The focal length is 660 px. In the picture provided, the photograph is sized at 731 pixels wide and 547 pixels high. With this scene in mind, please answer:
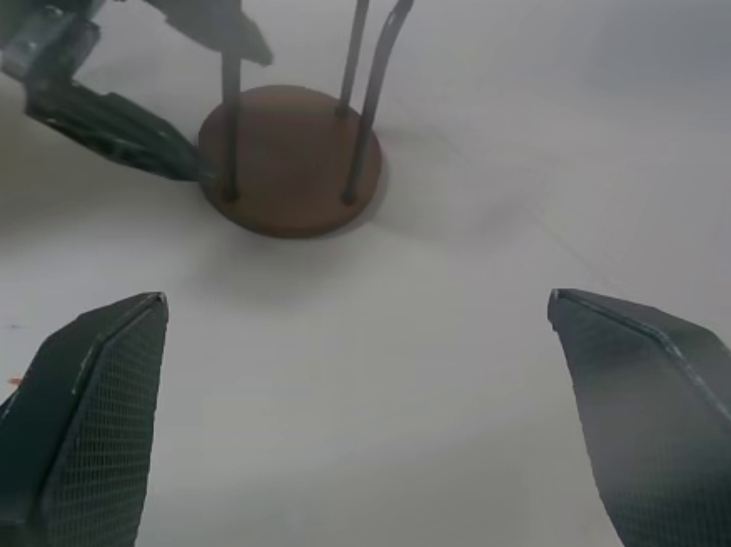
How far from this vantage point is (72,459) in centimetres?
6.3

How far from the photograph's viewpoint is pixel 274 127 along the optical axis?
1.200ft

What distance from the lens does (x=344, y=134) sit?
37.5 centimetres

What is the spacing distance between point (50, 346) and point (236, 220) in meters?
0.26

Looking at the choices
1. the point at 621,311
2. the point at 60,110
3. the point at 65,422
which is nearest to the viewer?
the point at 65,422

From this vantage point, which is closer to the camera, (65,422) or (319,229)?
(65,422)

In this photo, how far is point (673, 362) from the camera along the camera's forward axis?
0.08m

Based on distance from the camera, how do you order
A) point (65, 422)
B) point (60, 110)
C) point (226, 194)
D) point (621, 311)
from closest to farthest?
point (65, 422)
point (621, 311)
point (60, 110)
point (226, 194)

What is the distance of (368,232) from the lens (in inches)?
13.83

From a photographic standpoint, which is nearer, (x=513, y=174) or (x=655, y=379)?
(x=655, y=379)

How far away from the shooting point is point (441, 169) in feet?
1.26

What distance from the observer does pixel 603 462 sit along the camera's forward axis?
0.297 feet

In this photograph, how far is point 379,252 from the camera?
34.7cm

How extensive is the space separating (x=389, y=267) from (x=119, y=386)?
270 millimetres

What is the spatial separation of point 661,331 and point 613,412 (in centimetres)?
1.4

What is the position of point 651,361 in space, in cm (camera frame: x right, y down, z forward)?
(3.3, 1.0, 8.0)

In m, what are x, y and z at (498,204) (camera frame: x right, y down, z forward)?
(0.074, -0.039, 0.379)

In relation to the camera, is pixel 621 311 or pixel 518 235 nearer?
pixel 621 311

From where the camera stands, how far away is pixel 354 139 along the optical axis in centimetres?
37.5

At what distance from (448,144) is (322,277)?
0.12 metres

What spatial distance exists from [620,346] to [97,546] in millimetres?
66

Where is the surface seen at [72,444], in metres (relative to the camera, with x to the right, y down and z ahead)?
(-0.029, 0.017, 0.063)
